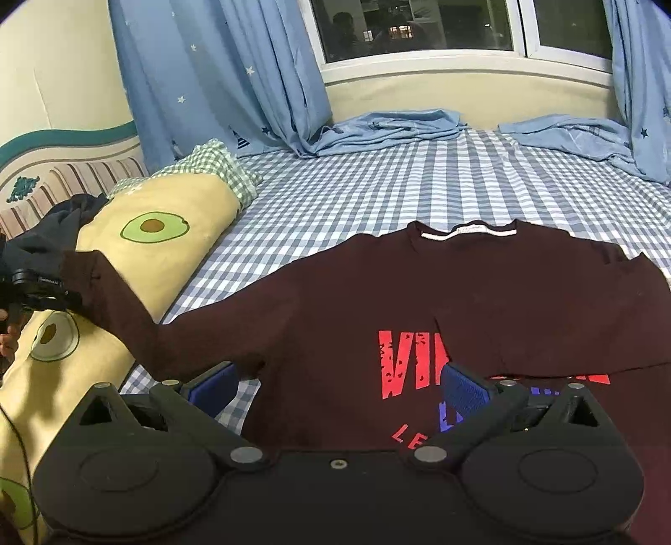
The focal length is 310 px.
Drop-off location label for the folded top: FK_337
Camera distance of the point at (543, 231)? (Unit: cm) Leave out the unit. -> 45.7
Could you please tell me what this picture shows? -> A dark maroon long-sleeved top with red and blue lettering is spread out on a bed with a blue-and-white checked sheet, with a black gripper in the foreground.
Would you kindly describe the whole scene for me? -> A dark brownish-maroon top lies on a bed covered in a blue-and-white checked sheet, beside a yellow pillow with avocado designs. Light blue curtains with small stars hang by a white-framed window at the back. A black gripper with blue pads fills the bottom of the view, and another black device is held by a hand at the left edge.
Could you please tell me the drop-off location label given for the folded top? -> FK_337
